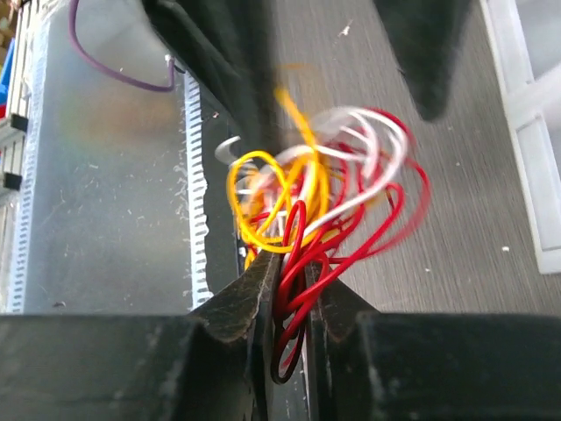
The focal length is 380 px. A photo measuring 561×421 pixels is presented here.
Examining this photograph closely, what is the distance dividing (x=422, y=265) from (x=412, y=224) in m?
0.04

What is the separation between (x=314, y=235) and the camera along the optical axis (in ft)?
0.40

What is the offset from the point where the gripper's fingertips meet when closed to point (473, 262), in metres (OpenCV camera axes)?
(0.152, 0.025, 0.149)

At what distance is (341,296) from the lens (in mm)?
93

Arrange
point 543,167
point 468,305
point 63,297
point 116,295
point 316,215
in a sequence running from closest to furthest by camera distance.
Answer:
1. point 316,215
2. point 543,167
3. point 468,305
4. point 116,295
5. point 63,297

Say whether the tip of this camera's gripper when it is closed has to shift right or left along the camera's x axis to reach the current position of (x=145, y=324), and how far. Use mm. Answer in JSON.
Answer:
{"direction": "left", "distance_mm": 17}

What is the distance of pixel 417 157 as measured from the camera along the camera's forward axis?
1.115 ft

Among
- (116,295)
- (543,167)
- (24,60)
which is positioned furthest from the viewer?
(24,60)

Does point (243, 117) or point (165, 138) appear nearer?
point (243, 117)

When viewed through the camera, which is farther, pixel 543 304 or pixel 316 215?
pixel 543 304

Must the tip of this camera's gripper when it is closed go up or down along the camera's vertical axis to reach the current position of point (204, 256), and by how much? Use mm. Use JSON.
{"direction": "down", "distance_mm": 35}

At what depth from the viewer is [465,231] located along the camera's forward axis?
0.31 m

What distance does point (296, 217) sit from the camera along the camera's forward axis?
128mm

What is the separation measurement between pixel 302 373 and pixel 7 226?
599 mm

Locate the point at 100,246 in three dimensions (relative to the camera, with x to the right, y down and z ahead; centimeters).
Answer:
(-24.7, 5.0, 53.2)

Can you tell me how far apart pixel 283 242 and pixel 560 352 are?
9.4 cm

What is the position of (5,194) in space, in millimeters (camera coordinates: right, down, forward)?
(-477, -28, 677)

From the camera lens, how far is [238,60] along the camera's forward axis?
0.12m

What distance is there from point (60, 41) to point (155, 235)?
1.614 ft

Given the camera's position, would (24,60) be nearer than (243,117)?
No

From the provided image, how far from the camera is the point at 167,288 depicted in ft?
1.49

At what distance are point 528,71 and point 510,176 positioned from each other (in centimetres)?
8.1

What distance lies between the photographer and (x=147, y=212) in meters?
0.50

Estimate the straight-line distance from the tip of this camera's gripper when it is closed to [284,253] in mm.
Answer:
26

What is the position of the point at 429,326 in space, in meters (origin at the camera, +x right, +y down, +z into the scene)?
(0.014, 0.010, 0.033)

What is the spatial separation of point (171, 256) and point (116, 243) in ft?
0.35

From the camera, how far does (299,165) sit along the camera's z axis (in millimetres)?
131
